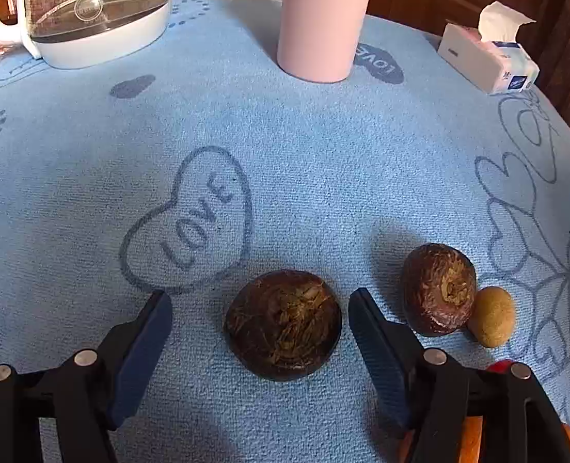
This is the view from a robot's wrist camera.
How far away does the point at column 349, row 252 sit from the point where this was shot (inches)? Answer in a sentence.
The point at column 349, row 252 sits about 5.7 in away.

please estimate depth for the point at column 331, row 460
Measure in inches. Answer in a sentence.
It's about 3.8 in away.

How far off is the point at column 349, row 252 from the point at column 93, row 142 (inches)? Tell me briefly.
Roughly 6.1 in.

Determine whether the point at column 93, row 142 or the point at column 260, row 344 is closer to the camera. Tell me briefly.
the point at column 260, row 344

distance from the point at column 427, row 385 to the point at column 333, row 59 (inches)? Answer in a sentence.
It comes to 8.8 in.

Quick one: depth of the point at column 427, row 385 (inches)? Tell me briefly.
2.8 in.

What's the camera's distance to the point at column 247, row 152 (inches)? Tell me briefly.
Approximately 6.6 in.

